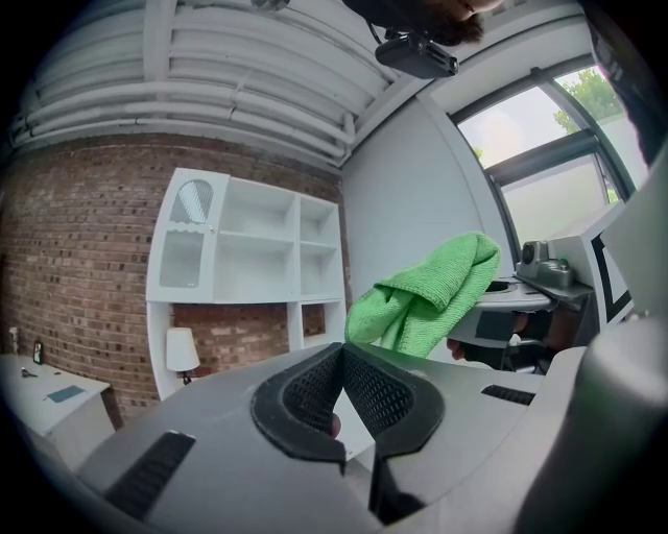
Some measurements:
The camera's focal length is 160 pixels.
Work out whether the spot at (208, 160) or the spot at (342, 350) is the more distant one.
The spot at (208, 160).
I'd like the distance from the camera to the spot at (403, 163).
Approximately 102.3 cm.
Give me the range from the camera to the spot at (403, 148).
Approximately 101.3 cm.
